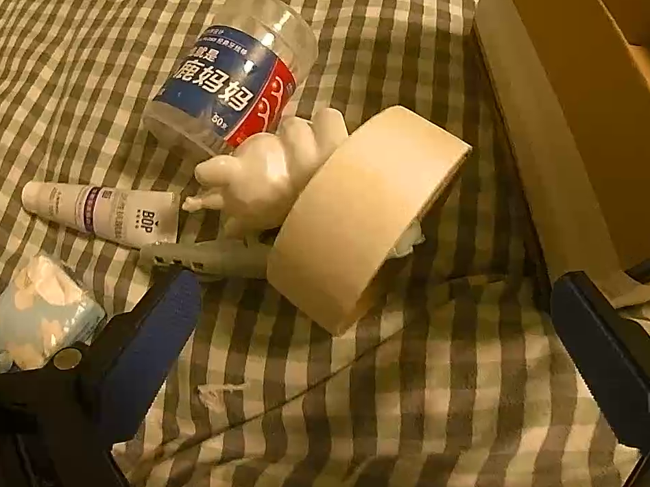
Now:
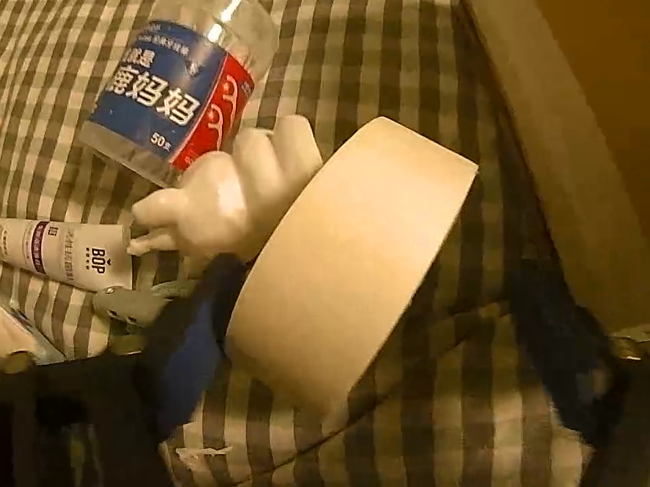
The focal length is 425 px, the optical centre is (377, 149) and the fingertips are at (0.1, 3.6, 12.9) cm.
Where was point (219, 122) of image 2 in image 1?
[266, 113]
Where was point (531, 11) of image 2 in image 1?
[524, 39]
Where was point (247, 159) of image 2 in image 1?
[291, 138]
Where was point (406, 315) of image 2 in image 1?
[407, 272]
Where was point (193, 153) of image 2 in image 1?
[243, 135]
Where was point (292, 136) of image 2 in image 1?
[328, 124]
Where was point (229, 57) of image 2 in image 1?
[278, 60]
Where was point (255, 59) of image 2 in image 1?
[298, 66]
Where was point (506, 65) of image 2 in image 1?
[502, 82]
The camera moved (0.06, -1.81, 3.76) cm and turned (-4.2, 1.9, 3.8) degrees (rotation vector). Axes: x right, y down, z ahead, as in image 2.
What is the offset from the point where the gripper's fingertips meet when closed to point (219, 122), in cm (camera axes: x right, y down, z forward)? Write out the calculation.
Same point in image 1: (266, 113)
Lens distortion: small
Without the rotation = (266, 113) rotated by (4.2, -1.9, -3.8) degrees = (247, 89)
Disparity in y = 89 - 122 = -33 px
Pixels from centre = 89 - 149 = -60 px
Depth = (focal length * move down - pixels from centre * move ahead) / disparity = (425 * (-1.81) - (-60) * 3.76) / (-33) = (-769.25 - (-225.6)) / (-33) = -543.65 / (-33) = 16.5 cm
Right of the camera ~ -6.5 cm
Down from the camera ~ -1.1 cm
Offset = (right, down, depth) - fingertips = (-6.5, -1.1, 16.5) - (0.1, 3.6, 12.9) = (-6.6, -4.7, 3.6) cm
Between the fingers? no
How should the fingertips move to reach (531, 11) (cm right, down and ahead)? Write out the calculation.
Same point in image 1: (524, 39)
Lens distortion: too large to triangulate
Depth ~ 14.1 cm
Right of the camera ~ 5.6 cm
Down from the camera ~ -5.0 cm
Offset = (right, down, depth) - fingertips = (5.6, -5.0, 14.1) - (0.1, 3.6, 12.9) = (5.5, -8.6, 1.2) cm
Between the fingers? no
